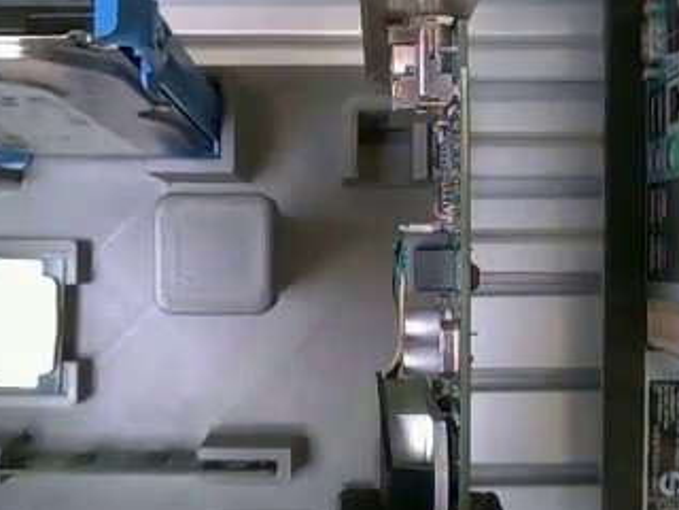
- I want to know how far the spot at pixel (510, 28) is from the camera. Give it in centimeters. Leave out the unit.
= 34.2
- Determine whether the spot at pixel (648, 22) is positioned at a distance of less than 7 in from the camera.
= no
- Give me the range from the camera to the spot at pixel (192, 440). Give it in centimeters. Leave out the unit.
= 33.9
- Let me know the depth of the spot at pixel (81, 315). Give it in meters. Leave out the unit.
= 0.338
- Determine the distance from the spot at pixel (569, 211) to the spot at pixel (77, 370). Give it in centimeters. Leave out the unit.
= 20.6
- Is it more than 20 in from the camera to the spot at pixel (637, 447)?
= no
